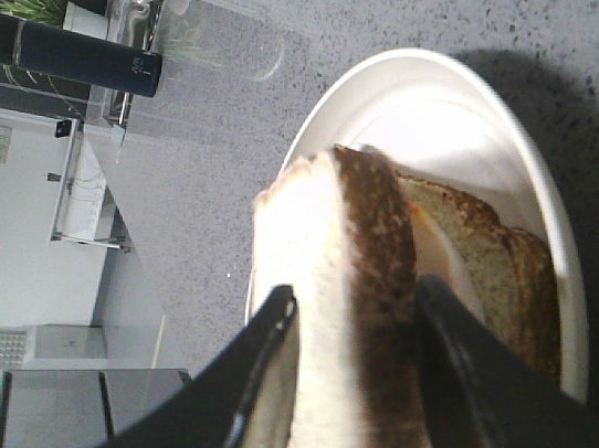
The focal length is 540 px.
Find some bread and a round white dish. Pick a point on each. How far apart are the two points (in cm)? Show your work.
Bread: pixel (506, 260), depth ≈ 14.9 cm
Round white dish: pixel (416, 104), depth ≈ 21.6 cm
Offset in the image plane ≈ 5.4 cm
Depth offset = 21.6 - 14.9 = 6.7 cm
Straight-line distance = √(offset in the image plane² + depth offset²) = √(5.4² + 6.7²) = 8.6 cm
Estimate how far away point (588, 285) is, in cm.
15.1
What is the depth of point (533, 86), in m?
0.181
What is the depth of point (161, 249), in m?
0.607
